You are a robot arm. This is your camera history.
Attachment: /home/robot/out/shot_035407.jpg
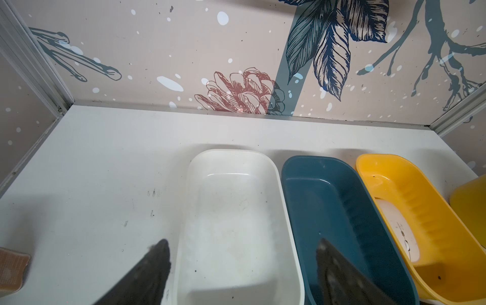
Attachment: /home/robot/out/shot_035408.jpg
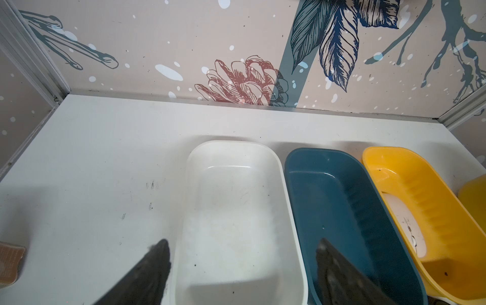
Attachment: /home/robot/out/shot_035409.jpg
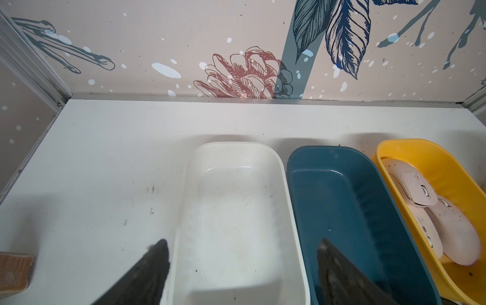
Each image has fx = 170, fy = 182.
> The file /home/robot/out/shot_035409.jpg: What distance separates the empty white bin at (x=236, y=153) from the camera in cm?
Around 31.9 centimeters.
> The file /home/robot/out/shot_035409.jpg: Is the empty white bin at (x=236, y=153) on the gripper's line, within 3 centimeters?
No.
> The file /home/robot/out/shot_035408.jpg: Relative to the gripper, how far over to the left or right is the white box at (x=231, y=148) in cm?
Left by 1.9 centimeters.
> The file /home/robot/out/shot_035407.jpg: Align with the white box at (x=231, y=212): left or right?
Left.
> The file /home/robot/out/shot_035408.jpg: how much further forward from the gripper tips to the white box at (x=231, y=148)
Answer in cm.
Around 22.8 centimeters.
